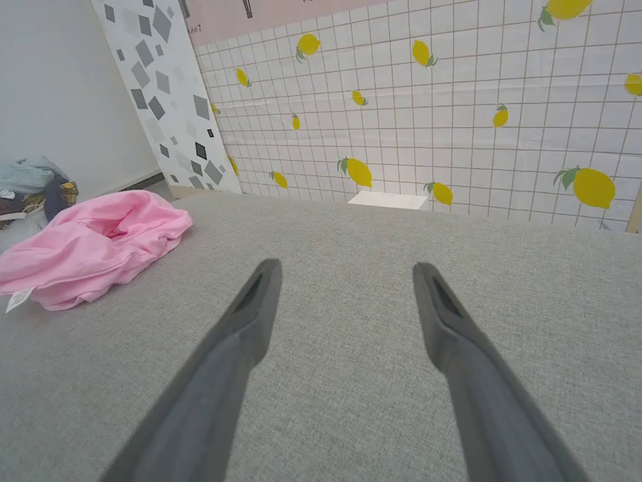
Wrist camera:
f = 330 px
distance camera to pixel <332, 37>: 824 millimeters
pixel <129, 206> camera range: 428 millimeters
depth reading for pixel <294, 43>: 887 millimeters
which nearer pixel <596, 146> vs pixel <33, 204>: pixel <596, 146>
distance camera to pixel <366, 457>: 173 millimeters
